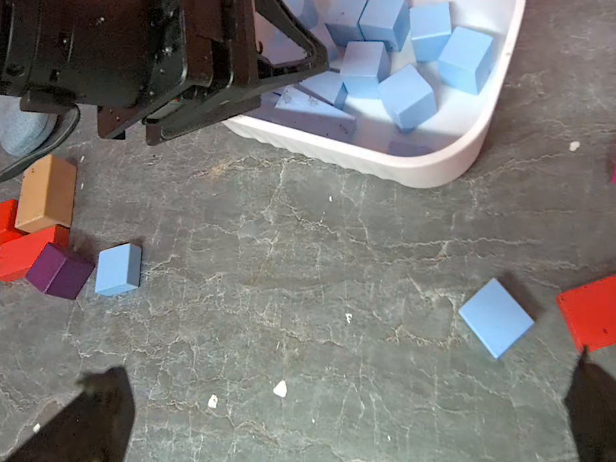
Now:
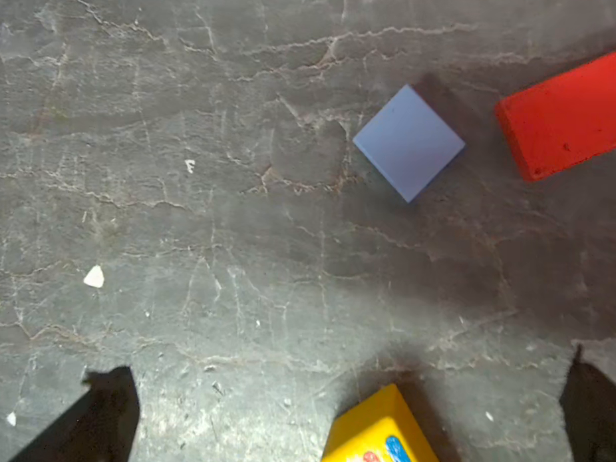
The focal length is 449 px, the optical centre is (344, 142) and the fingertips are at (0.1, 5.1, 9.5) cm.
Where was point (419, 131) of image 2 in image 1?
[503, 310]
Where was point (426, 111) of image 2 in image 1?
[507, 296]
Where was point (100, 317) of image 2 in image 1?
[281, 419]
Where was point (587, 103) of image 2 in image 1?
out of view
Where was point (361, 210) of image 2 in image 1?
[463, 362]
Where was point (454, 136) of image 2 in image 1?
[526, 315]
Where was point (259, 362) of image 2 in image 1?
out of view
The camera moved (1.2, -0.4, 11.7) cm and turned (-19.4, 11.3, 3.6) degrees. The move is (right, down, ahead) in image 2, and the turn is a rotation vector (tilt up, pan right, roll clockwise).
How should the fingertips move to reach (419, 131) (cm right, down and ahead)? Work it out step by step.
In image 1: (503, 310)
Lens distortion: small, but non-square pixels can throw off triangulation
Depth by eye ~ 16.3 cm
Right of the camera = (x - centre x) * depth / focal length = (419 - 344) * 16.3 / 449 = 2.7 cm
Down from the camera = (y - centre y) * depth / focal length = (131 - 142) * 16.3 / 449 = -0.4 cm
Offset = (right, down, depth) - fingertips = (2.7, -0.4, 16.3) - (0.1, 5.1, 9.5) = (2.6, -5.5, 6.8) cm
Between the fingers? no
